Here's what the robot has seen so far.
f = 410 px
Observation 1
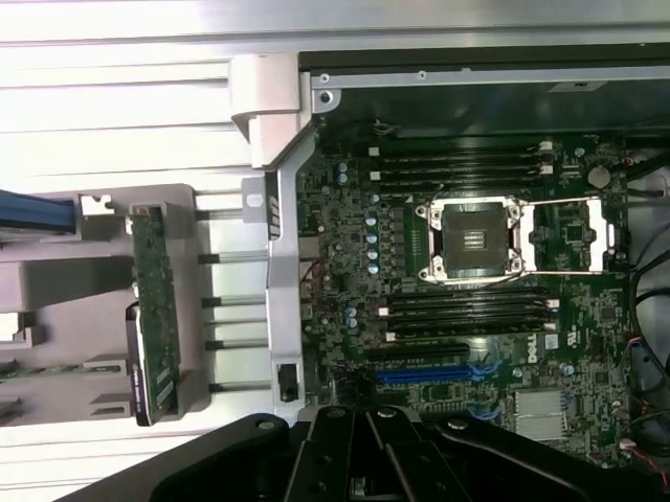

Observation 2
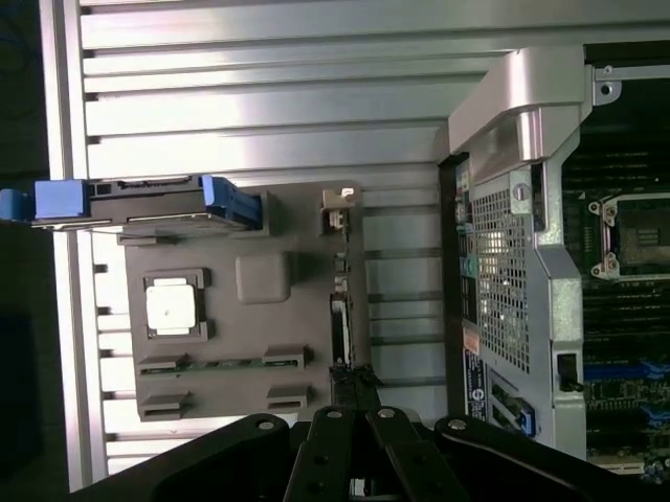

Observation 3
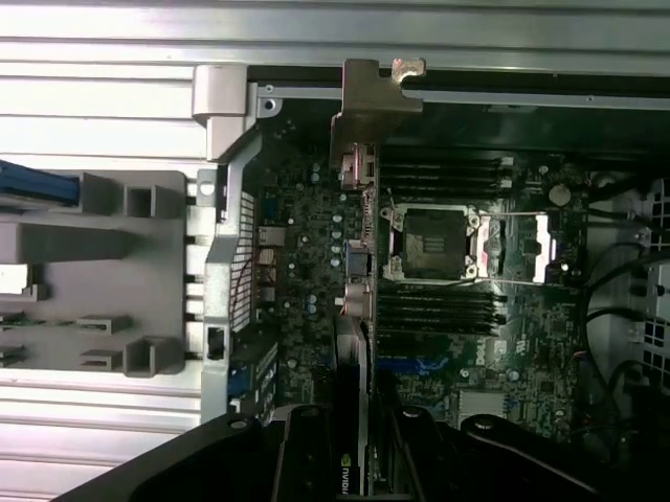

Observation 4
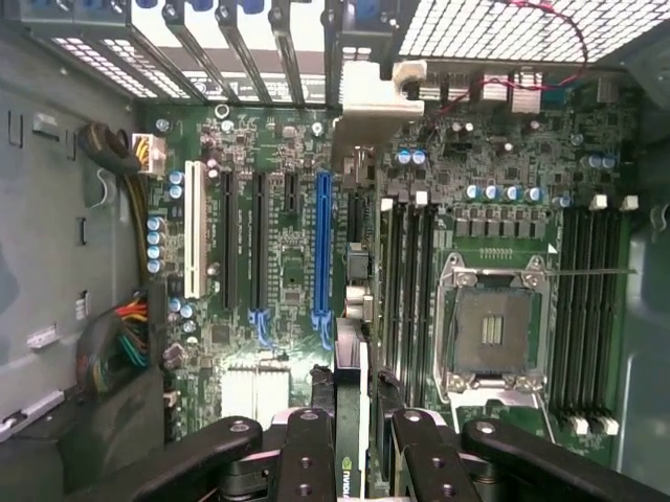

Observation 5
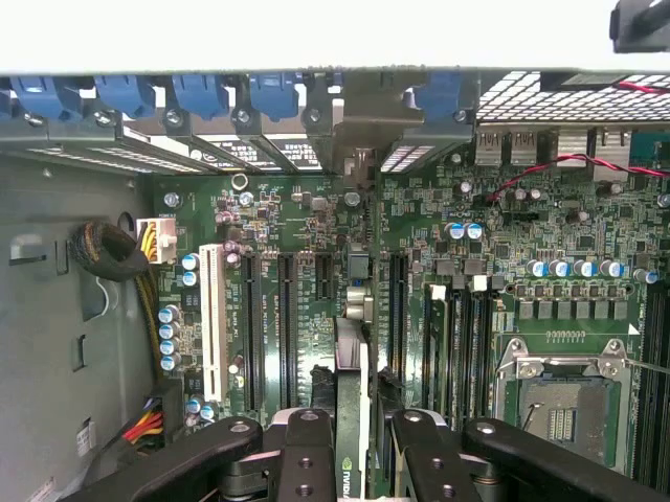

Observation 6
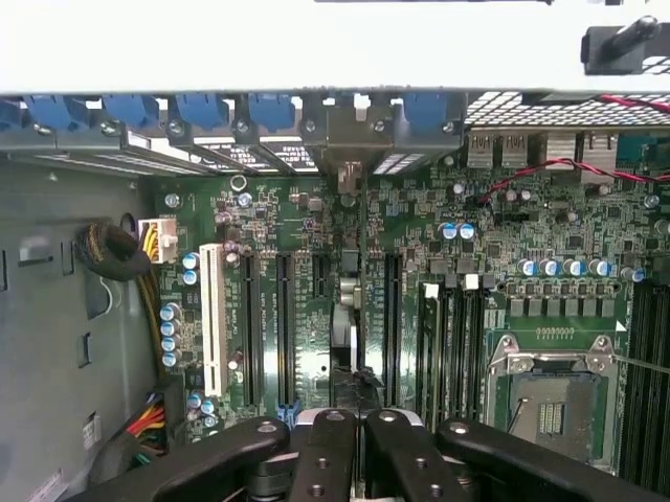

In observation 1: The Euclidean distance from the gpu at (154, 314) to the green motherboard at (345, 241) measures 16.5 centimetres.
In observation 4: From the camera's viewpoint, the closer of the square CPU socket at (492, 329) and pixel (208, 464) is pixel (208, 464).
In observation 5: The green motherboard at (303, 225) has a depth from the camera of 22.8 centimetres.
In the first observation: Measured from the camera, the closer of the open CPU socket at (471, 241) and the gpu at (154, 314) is the gpu.
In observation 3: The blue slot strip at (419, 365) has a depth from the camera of 38.5 centimetres.
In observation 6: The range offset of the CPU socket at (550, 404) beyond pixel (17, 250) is 9.6 centimetres.
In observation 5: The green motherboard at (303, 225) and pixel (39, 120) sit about 13.2 centimetres from each other.
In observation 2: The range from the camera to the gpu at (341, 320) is 30.0 centimetres.
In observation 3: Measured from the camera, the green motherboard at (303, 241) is 39.0 centimetres away.
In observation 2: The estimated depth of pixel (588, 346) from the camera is 35.9 centimetres.
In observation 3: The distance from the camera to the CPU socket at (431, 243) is 38.7 centimetres.
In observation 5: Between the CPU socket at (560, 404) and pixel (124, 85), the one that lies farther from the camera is the CPU socket at (560, 404).
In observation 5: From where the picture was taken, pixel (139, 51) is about 7.3 centimetres away.
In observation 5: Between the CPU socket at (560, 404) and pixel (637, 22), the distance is 21.7 centimetres.
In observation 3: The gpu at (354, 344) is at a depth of 14.4 centimetres.
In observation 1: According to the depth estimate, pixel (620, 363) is 36.6 centimetres from the camera.
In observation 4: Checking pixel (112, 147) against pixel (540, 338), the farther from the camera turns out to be pixel (540, 338).
